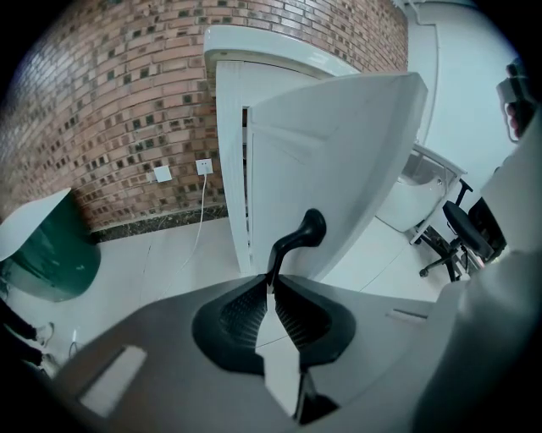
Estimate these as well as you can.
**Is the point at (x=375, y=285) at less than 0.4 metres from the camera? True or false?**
False.

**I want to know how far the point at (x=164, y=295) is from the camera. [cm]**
That's 47.5 centimetres.

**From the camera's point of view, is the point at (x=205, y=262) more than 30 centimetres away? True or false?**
True.

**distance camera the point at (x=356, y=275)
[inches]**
Roughly 24.6 inches.

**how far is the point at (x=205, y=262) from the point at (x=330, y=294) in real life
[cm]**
approx 72.3 centimetres

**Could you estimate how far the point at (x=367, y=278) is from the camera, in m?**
The point at (x=367, y=278) sits about 0.608 metres away.

